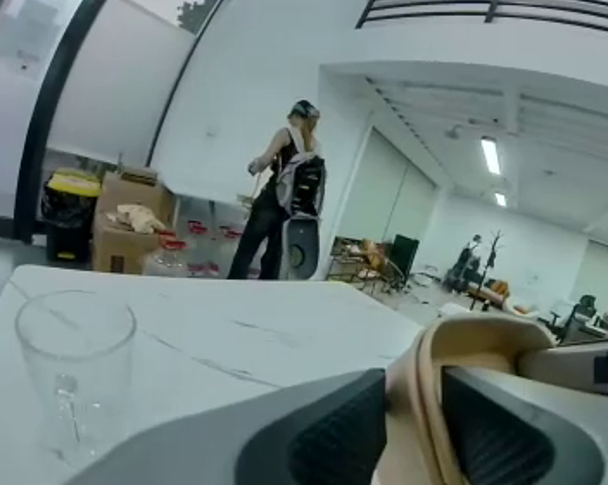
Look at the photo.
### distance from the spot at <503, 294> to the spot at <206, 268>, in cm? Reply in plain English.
roughly 487 centimeters

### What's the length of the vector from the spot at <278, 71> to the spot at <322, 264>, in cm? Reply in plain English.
My estimate is 243 centimeters.

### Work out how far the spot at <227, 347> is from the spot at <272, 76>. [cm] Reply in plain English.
I get 276 centimeters.

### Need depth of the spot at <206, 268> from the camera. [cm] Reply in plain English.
Its depth is about 212 centimeters.

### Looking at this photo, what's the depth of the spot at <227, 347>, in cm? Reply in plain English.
Close to 33 centimeters.

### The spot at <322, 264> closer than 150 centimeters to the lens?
No

